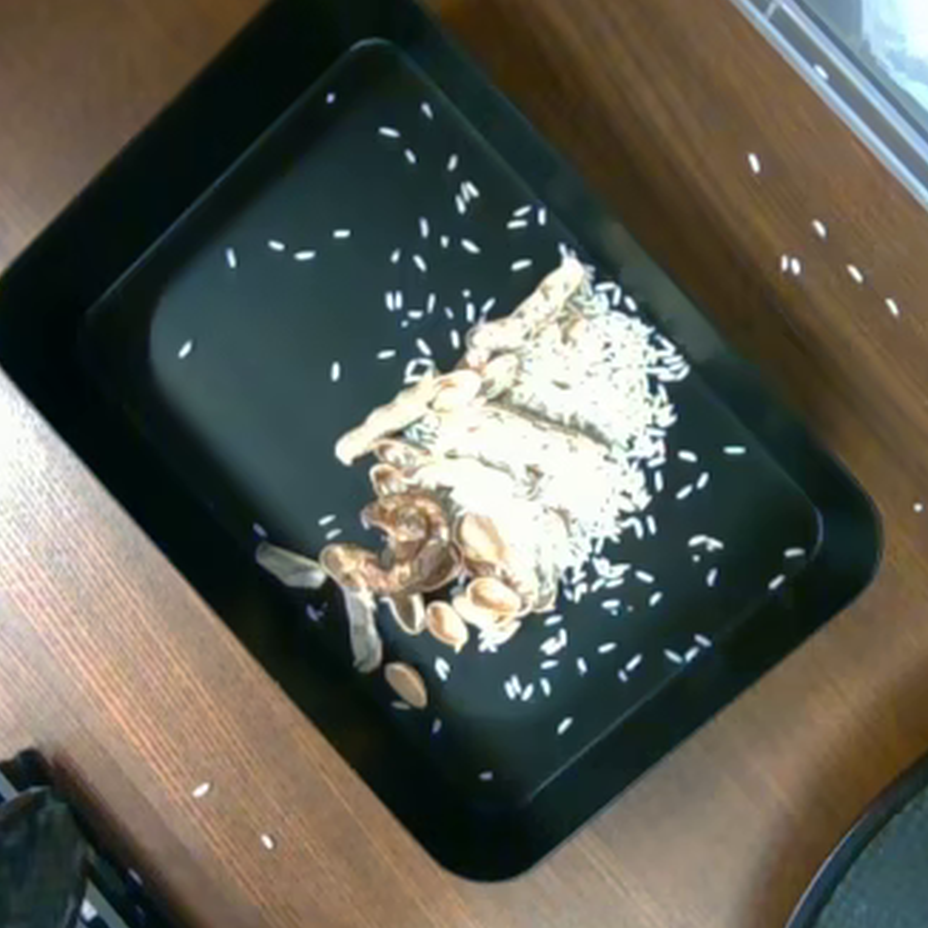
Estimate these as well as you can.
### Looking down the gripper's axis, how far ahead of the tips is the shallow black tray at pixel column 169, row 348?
Still 268mm.

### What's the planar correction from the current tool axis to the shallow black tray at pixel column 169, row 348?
The sideways and vertical offset from the gripper's axis to the shallow black tray at pixel column 169, row 348 is 137mm to the left and 27mm down.

